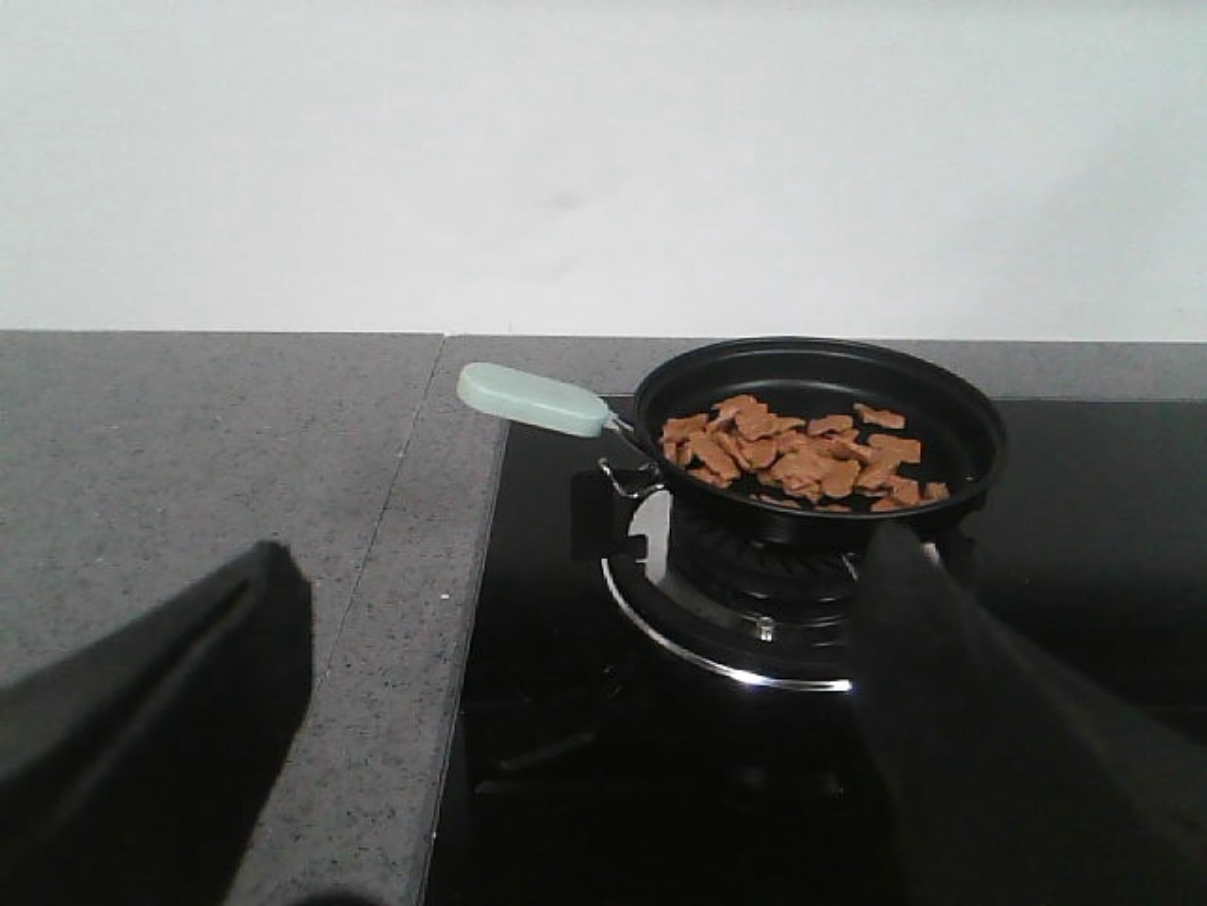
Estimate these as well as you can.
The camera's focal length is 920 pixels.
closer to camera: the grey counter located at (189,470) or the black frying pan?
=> From the camera's viewpoint, the closer of the grey counter and the black frying pan is the black frying pan.
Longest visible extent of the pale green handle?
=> The true length of the pale green handle, not its pixel size, is 6.7 cm.
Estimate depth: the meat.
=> The meat is at a depth of 42.2 cm.
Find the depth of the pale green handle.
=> Measured from the camera, the pale green handle is 38.2 cm away.
